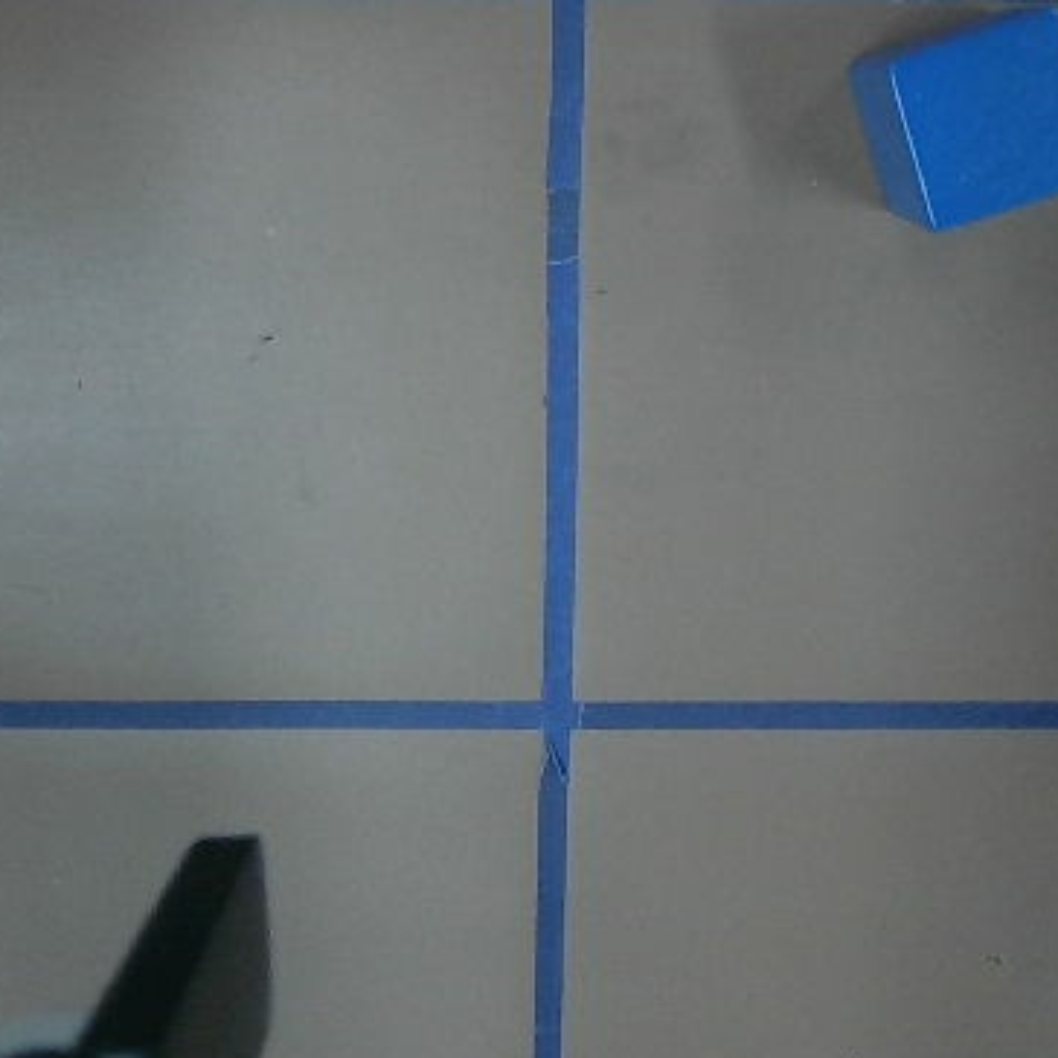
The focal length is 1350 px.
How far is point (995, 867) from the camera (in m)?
0.476
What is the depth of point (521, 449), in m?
0.438
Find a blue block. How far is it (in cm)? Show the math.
Pixel: (972, 114)
Opposite edges: (952, 33), (1007, 211)
Size in pixels = sqrt((1007 - 952)**2 + (211 - 33)**2) = 186 px
Actual size ~ 5.1 cm
Depth = focal length * actual size / size in pixels = 1350 * 5.1 / 186 = 37.0 cm
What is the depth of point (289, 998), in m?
0.483
